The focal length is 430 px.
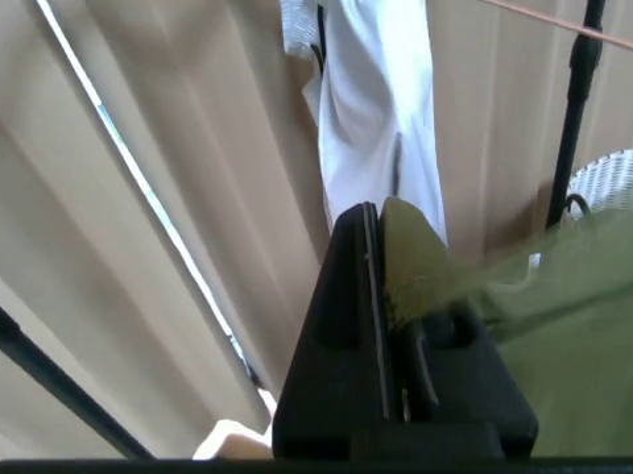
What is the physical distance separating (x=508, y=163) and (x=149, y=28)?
0.729 meters

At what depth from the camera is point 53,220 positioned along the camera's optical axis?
2.074 feet

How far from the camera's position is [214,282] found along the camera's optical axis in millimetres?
770

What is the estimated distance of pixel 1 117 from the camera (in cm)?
53.8

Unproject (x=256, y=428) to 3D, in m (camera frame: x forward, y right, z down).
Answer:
(1.072, -0.147, 0.473)

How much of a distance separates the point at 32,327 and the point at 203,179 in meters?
0.342

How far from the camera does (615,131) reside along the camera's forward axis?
1.047m

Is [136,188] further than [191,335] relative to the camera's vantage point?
No

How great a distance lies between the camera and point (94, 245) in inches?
26.79

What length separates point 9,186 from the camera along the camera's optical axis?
0.580 meters

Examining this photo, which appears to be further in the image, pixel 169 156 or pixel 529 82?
pixel 529 82

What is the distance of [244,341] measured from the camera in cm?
89.1

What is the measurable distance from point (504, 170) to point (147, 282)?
0.747 metres

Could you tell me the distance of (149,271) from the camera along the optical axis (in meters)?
0.719

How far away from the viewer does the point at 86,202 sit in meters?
0.628

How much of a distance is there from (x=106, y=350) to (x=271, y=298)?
310mm

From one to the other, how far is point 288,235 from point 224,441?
600 mm

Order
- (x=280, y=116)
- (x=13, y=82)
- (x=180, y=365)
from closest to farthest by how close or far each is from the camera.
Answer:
(x=13, y=82) → (x=280, y=116) → (x=180, y=365)

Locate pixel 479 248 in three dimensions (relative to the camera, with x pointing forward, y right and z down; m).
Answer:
(1.040, 0.401, 0.027)

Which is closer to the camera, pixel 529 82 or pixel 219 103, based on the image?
pixel 219 103

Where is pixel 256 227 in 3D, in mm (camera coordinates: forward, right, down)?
(808, -110, -19)

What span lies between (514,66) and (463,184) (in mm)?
248

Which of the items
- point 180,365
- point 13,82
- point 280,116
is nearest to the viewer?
point 13,82
